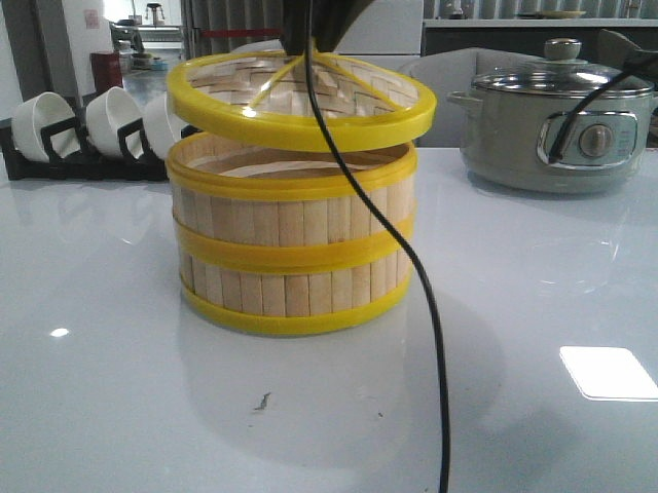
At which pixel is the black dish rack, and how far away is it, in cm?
(66, 156), 84.5 cm
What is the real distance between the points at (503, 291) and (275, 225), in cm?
23.5
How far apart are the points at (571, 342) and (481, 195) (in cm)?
35.0
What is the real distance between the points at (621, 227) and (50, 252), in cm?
65.6
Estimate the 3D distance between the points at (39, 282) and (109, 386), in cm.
19.5
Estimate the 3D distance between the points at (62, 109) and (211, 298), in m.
0.600
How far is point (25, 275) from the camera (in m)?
0.502
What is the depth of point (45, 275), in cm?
50.3
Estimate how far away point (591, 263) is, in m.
0.515
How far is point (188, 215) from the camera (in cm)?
39.5
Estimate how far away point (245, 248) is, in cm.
37.4
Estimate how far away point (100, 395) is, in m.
0.342
